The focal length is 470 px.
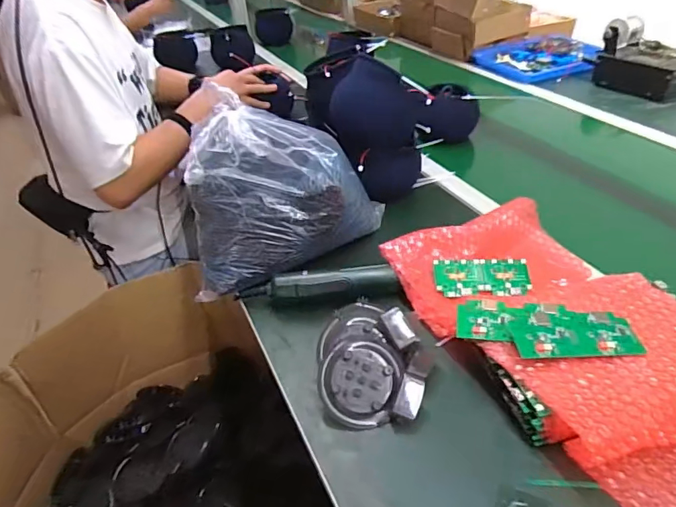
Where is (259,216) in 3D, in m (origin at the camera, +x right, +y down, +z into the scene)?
(-0.102, -0.048, 0.610)

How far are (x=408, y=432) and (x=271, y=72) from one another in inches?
34.84

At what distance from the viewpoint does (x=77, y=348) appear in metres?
0.848

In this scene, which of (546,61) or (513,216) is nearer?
(513,216)

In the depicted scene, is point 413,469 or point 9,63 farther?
point 9,63

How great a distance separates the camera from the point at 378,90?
27.68 inches

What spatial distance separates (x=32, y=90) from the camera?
2.480 ft

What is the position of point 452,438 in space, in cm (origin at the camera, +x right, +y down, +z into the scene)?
(11.2, 18.1, 46.0)

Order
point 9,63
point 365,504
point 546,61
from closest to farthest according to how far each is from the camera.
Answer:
point 365,504 → point 9,63 → point 546,61

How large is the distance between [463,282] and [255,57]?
1221mm

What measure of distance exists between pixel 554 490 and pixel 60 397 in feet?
2.660

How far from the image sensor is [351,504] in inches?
16.37

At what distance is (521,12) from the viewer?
4.369 feet

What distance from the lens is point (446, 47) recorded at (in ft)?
4.766

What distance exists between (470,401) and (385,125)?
434 mm

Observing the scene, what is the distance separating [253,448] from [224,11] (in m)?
2.402

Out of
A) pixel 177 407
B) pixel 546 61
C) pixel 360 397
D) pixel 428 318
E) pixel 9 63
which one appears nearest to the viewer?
pixel 360 397

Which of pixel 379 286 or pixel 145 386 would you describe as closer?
pixel 379 286

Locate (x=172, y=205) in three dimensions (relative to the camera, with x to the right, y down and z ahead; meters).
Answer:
(-0.363, -0.105, 1.026)

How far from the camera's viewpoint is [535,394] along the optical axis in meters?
0.419

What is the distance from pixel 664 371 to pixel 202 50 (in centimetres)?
150.6

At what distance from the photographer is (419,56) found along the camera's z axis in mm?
1632

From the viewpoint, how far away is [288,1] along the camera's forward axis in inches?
91.53
